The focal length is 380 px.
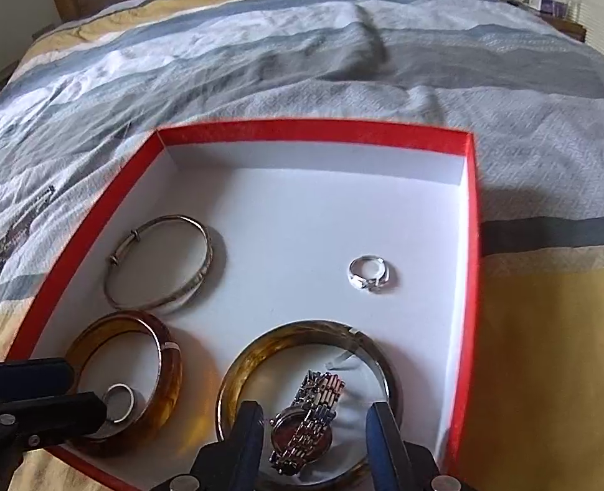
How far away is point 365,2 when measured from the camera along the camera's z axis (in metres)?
0.698

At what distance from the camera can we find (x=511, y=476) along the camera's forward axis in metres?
0.105

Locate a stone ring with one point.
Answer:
[372, 273]

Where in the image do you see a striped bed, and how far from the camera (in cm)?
(586, 326), 13.7 cm

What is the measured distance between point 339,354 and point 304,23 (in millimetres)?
591

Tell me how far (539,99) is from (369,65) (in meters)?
0.169

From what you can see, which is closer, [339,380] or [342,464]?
[342,464]

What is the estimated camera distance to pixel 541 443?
0.362 ft

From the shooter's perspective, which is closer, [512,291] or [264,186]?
[512,291]

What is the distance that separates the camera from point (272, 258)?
0.663 ft

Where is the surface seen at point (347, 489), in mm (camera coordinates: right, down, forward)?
(16, 86, 117)

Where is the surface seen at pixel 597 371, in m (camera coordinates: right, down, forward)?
(0.127, 0.048, 0.122)

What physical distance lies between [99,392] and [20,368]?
46mm

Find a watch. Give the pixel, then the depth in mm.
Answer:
(306, 425), 135 mm

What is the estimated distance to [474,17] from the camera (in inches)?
21.39

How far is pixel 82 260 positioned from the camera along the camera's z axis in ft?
0.650

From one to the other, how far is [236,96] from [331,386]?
302mm

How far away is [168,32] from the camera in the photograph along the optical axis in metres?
0.812

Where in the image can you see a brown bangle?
[238,376]

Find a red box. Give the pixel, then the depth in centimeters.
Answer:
[469, 288], 13.6 centimeters

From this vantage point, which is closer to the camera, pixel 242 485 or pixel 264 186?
pixel 242 485

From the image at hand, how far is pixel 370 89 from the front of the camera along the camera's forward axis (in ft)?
1.010
